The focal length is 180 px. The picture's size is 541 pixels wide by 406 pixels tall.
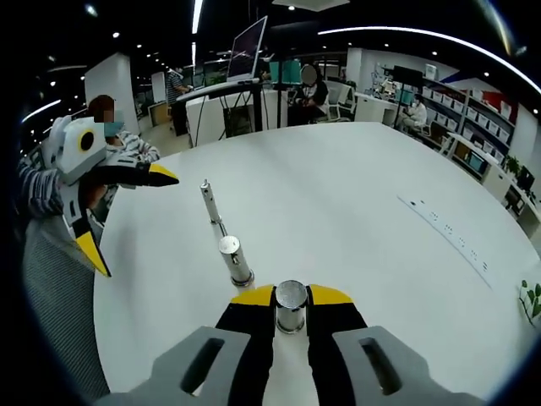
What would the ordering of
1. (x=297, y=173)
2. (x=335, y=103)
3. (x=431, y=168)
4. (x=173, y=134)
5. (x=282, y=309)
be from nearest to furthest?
(x=282, y=309) → (x=297, y=173) → (x=431, y=168) → (x=335, y=103) → (x=173, y=134)

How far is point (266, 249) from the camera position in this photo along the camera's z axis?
215 mm

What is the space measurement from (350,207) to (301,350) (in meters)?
0.221

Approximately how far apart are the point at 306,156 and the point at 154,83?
603.2 cm

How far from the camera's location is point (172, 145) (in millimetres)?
2494

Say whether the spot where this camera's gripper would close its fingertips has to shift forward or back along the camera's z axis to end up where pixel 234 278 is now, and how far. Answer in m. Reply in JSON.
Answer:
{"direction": "forward", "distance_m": 0.048}

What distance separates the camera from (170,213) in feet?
0.853

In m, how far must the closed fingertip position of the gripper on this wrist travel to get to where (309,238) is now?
0.111

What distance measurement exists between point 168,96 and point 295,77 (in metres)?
2.402

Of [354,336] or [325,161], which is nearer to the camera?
[354,336]

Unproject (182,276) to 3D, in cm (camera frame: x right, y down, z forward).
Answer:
(-11.9, 8.3, 17.9)

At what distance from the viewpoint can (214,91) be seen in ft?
1.355

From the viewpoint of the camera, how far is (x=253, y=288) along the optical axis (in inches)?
6.94

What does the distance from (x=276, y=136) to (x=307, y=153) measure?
0.476 ft

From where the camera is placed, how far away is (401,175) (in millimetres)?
368

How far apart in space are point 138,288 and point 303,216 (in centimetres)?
25.4

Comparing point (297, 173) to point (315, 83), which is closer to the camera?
point (297, 173)

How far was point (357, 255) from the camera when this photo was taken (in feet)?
0.680

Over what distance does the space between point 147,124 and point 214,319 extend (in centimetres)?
585.3

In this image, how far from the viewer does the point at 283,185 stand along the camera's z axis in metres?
0.319

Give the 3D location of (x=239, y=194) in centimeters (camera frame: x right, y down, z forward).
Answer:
(-7.1, -2.2, 29.9)

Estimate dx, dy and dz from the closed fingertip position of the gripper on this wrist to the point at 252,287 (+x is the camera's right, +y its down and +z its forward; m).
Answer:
(-0.036, 0.024, 0.052)

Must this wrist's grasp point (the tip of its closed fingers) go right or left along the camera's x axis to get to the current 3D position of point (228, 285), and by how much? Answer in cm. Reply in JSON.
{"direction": "left", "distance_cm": 6.2}

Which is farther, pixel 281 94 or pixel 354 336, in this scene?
pixel 281 94

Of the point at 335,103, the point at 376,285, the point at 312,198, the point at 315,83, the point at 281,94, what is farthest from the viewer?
the point at 335,103

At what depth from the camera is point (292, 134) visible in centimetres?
53.5

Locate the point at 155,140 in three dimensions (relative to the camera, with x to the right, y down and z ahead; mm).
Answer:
(-2556, -1347, 2800)
